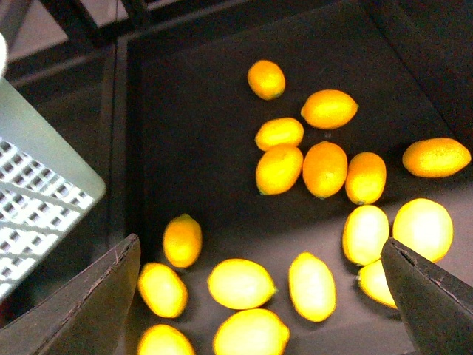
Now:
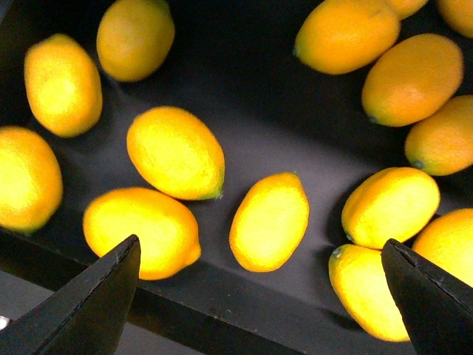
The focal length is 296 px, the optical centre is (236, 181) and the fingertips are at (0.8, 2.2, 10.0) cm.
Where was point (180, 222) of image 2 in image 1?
[267, 319]
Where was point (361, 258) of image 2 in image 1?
[372, 271]
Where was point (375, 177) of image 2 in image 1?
[347, 223]
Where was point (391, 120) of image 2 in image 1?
[330, 192]
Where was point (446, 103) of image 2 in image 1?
[348, 168]
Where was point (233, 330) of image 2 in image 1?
out of view
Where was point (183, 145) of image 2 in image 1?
[241, 276]
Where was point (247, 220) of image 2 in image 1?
[299, 293]
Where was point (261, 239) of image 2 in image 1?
[313, 297]
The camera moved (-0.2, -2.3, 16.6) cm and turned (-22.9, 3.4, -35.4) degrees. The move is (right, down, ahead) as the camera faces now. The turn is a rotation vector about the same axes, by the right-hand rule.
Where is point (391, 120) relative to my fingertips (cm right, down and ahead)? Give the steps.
In image 1: (330, 192)
Lens distortion: small
Corrected for the turn = (330, 192) rotated by (22.9, -3.4, 35.4) degrees = (326, 127)
Shift in x = 326 - 391 = -65 px
Pixels from centre = 326 - 236 = 90 px
Depth = (focal length * move right - pixels from centre * move ahead) / shift = (296 * (-0.2) - 90 * 16.6) / (-65) = (-59.2 - 1494) / (-65) = -1553.2 / (-65) = 23.9 cm
Right of the camera ~ 12.7 cm
Down from the camera ~ -5.0 cm
Offset = (right, down, depth) - fingertips = (12.7, -5.0, 23.9) - (0.8, 2.2, 10.0) = (11.9, -7.2, 13.9) cm
Between the fingers? no
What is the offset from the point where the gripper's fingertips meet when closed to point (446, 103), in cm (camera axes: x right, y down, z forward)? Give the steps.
In image 1: (348, 168)
Lens distortion: small
Corrected for the turn = (348, 168) rotated by (22.9, -3.4, 35.4) degrees = (357, 118)
Shift in x = 357 - 446 = -89 px
Pixels from centre = 357 - 236 = 121 px
Depth = (focal length * move right - pixels from centre * move ahead) / shift = (296 * (-0.2) - 121 * 16.6) / (-89) = (-59.2 - 2008.6) / (-89) = -2067.8 / (-89) = 23.2 cm
Right of the camera ~ 16.7 cm
Down from the camera ~ -6.2 cm
Offset = (right, down, depth) - fingertips = (16.7, -6.2, 23.2) - (0.8, 2.2, 10.0) = (15.9, -8.4, 13.2) cm
Between the fingers? no
